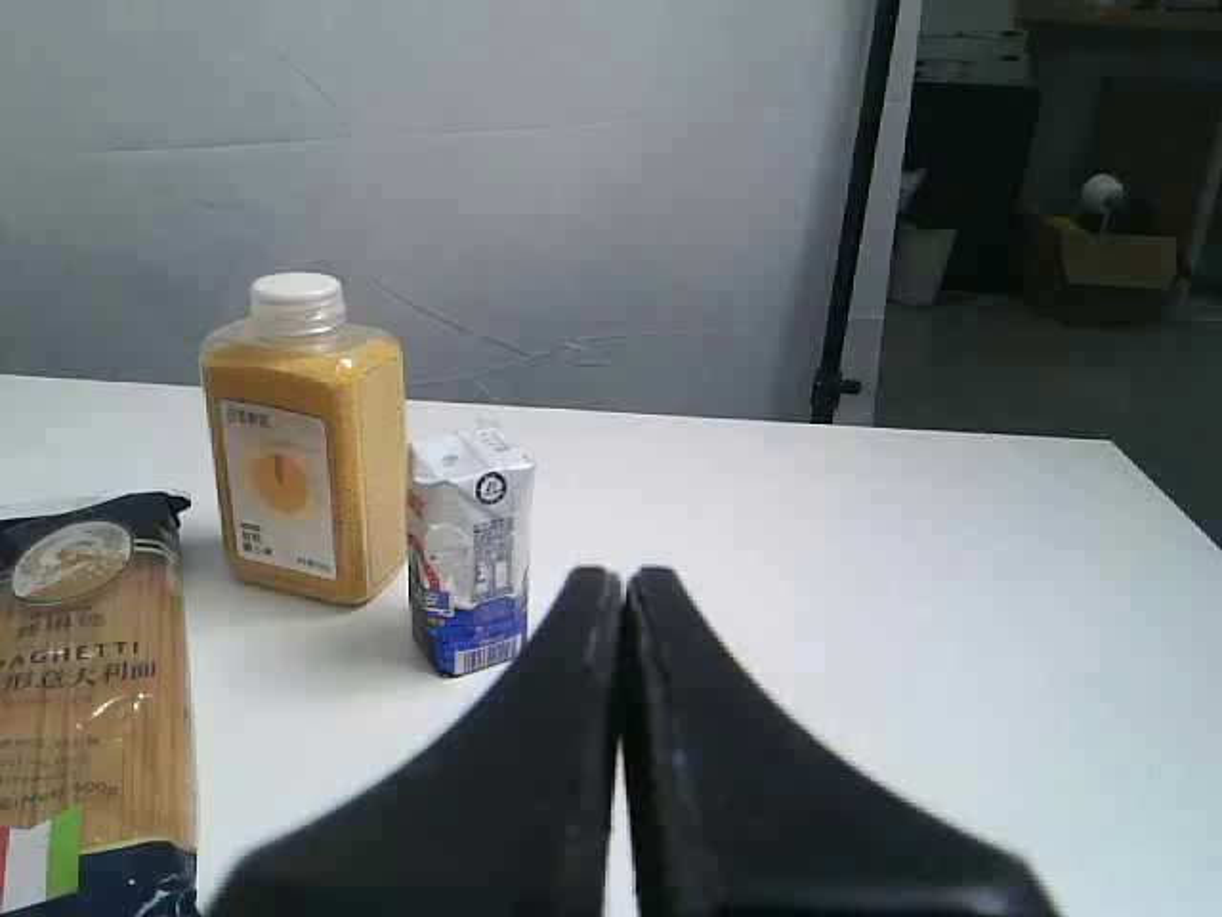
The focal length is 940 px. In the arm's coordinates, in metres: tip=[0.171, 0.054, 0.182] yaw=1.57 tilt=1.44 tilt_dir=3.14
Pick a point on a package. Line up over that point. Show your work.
Package: at (86, 709)
Where the gripper would land: below the picture
Gap right in the picture ≈ -0.191 m
Gap up in the picture ≈ 0.182 m
Picture right, in the arm's axes = (cos(yaw), sin(yaw)) = (cos(1.57), sin(1.57)) = (0.001, 1.000)
Picture up, in the arm's axes = (-sin(yaw), cos(yaw)) = (-1.000, 0.001)
Move = gap right × picture right + gap up × picture up = -0.191 × (0.001, 1.000) + 0.182 × (-1.000, 0.001) = (-0.182, -0.191) m
Goal = tip + move = (0.171, 0.054) + (-0.182, -0.191) = (-0.011, -0.137) m
Distance to move = √((-0.182)² + (-0.191)²) = 0.264 m
Lined up before the move (within 0.02 m)? 0.264 ≥ 0.02, so no
